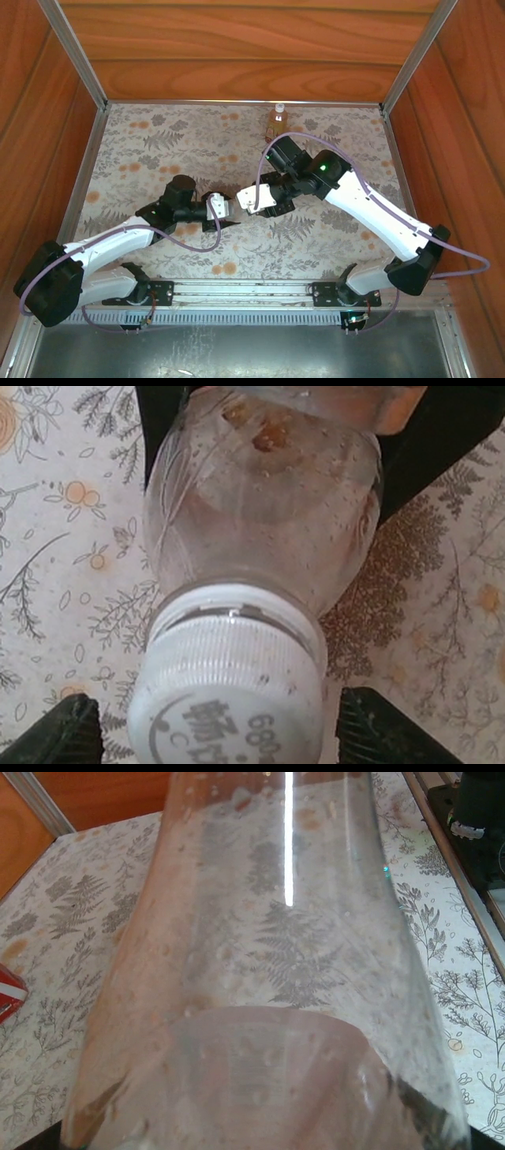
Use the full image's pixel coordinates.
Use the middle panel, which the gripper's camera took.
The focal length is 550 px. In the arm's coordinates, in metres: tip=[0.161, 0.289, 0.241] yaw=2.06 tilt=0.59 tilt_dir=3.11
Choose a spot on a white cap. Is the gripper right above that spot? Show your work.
White cap: at (228, 714)
Spot straight below the gripper: (220, 716)
Offset right in the image: about -0.003 m
Offset up in the image: about 0.004 m
Image right, in the arm's axes = (cos(yaw), sin(yaw)) = (cos(2.06), sin(2.06)) = (-0.470, 0.883)
Image up, in the arm's axes = (-sin(yaw), cos(yaw)) = (-0.883, -0.470)
Move = offset right * image right + offset up * image up = -0.003 * (-0.470, 0.883) + 0.004 * (-0.883, -0.470) = (-0.002, -0.005) m
New position = tip + move = (0.161, 0.289) + (-0.002, -0.005) = (0.159, 0.284) m
Length of the move = sqrt((-0.002)^2 + (-0.005)^2) = 0.005 m
Lined up (within 0.02 m)? 0.005 < 0.02, so yes
